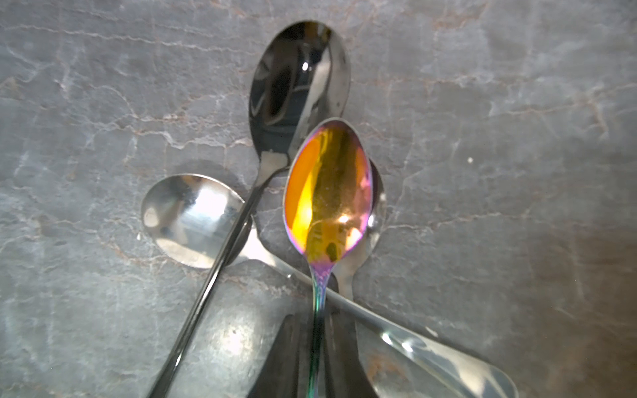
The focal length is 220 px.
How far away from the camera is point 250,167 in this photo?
103mm

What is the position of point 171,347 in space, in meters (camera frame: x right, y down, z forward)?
(-0.063, 0.062, 0.100)

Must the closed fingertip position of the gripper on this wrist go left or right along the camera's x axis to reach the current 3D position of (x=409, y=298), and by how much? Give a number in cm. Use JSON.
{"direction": "right", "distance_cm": 4.2}

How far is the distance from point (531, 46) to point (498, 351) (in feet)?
0.41

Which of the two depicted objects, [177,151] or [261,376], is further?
[177,151]

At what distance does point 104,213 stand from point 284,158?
0.09m

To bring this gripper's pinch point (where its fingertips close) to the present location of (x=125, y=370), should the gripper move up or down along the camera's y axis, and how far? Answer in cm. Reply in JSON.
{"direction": "down", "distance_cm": 2.2}

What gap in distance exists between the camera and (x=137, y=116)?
0.348 feet

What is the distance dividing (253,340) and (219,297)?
23 millimetres

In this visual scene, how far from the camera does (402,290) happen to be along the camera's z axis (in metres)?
0.10

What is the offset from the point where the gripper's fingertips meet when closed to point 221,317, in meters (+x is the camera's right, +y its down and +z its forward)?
(-0.041, -0.001, 0.004)

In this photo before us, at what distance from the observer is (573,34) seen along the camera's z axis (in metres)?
0.10

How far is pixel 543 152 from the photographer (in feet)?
0.32

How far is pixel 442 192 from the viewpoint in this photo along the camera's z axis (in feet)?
0.32

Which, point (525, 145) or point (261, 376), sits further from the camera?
point (525, 145)

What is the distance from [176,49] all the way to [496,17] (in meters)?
0.15

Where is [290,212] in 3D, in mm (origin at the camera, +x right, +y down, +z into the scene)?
(-8, 5, 82)

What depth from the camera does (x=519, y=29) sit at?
10.1 centimetres

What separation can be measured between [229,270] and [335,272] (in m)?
0.05

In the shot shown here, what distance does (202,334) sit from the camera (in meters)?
0.10

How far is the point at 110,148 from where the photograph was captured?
0.347ft

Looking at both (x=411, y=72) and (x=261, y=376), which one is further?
(x=411, y=72)

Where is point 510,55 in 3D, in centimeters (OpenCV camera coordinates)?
(9.0, -6.0, 10.0)

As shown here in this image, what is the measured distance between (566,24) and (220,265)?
0.19m

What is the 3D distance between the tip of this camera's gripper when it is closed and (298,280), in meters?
0.02
